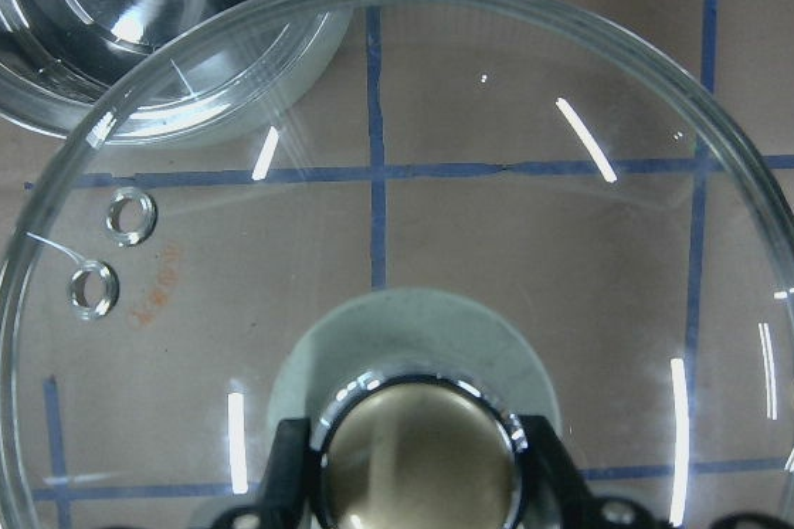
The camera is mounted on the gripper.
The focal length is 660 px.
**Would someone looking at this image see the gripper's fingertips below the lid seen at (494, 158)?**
yes

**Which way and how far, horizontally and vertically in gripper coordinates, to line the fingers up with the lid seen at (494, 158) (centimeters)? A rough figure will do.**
right: 8 centimeters, then up: 6 centimeters

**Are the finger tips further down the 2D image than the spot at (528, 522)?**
no

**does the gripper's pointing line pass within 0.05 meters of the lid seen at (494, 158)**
no

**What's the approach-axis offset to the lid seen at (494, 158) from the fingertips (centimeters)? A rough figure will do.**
32 centimeters

